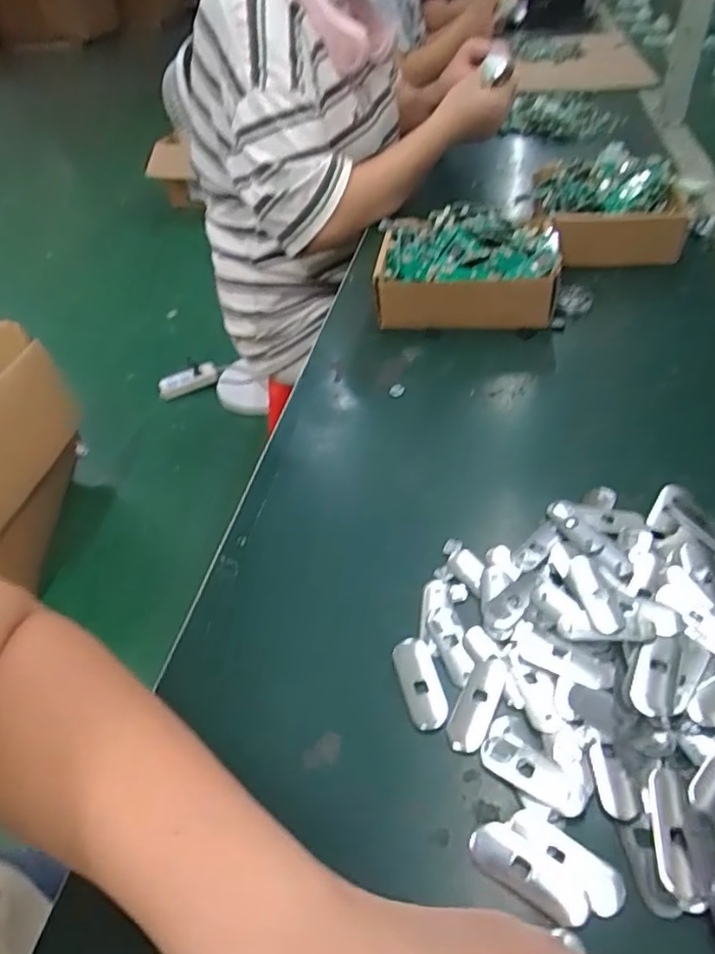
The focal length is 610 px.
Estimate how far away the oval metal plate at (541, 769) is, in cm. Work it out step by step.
Edge pixels: (487, 735), (586, 806)
Real span ≈ 5.8 cm
Apparent span = √((586 - 487)² + (806 - 735)²) = 122 px
Distance = focal length · real span / apparent span = 610 · 5.8 / 122 = 29.0 cm
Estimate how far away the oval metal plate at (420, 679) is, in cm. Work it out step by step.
Edge pixels: (405, 639), (435, 731)
Real span ≈ 5.2 cm
Apparent span = √((435 - 405)² + (731 - 639)²) = 97 px
Distance = focal length · real span / apparent span = 610 · 5.2 / 97 = 32.7 cm
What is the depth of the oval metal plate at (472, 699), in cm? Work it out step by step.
Edge pixels: (498, 658), (456, 752)
Real span ≈ 5.3 cm
Apparent span = √((498 - 456)² + (752 - 658)²) = 103 px
Distance = focal length · real span / apparent span = 610 · 5.3 / 103 = 31.4 cm
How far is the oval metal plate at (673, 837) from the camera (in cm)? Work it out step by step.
Edge pixels: (667, 766), (683, 906)
Real span ≈ 6.1 cm
Apparent span = √((683 - 667)² + (906 - 766)²) = 141 px
Distance = focal length · real span / apparent span = 610 · 6.1 / 141 = 26.4 cm
